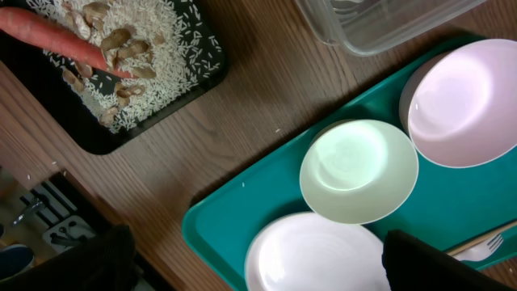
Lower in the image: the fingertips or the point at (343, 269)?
The point at (343, 269).
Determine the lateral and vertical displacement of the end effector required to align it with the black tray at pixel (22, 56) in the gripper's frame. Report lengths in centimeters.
24.8 centimeters left; 3.6 centimeters up.
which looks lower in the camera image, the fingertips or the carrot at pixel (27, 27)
The fingertips.
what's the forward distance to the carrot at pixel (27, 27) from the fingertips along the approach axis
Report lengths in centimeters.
20.1 centimeters.
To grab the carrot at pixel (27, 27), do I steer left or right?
Left.
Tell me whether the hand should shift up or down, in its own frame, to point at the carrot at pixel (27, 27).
Up.
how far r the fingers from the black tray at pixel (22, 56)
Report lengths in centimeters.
33.0 centimeters.
